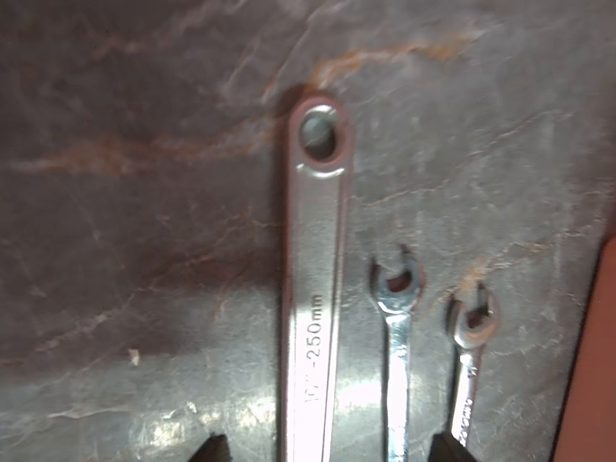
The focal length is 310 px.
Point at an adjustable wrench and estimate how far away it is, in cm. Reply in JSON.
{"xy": [319, 129], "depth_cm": 12.1}
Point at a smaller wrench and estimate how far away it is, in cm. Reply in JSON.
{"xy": [472, 328], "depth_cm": 15.9}
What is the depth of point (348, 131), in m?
0.120
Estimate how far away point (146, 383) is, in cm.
11.8
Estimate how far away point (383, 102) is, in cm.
12.8
